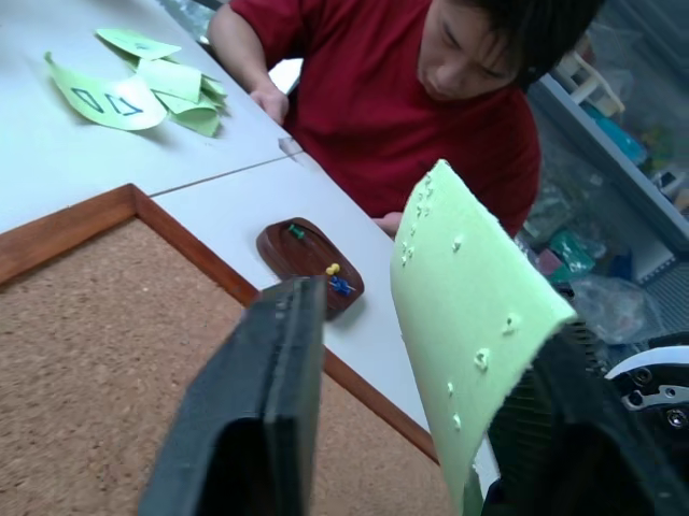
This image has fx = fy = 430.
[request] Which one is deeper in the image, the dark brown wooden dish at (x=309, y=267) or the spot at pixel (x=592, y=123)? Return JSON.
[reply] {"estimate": "spot at pixel (x=592, y=123)"}
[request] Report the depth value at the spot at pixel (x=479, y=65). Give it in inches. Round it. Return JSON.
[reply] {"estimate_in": 22}
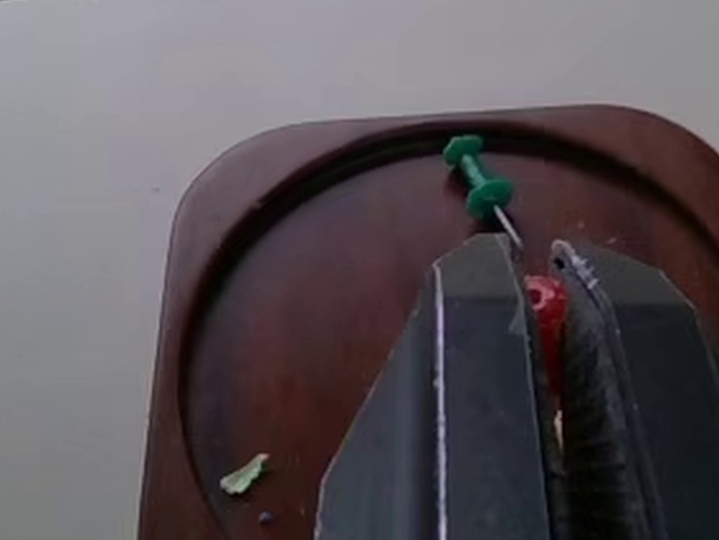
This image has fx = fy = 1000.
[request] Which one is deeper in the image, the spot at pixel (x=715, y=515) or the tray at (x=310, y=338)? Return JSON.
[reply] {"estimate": "tray at (x=310, y=338)"}
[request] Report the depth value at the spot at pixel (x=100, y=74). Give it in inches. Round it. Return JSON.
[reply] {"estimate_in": 7}
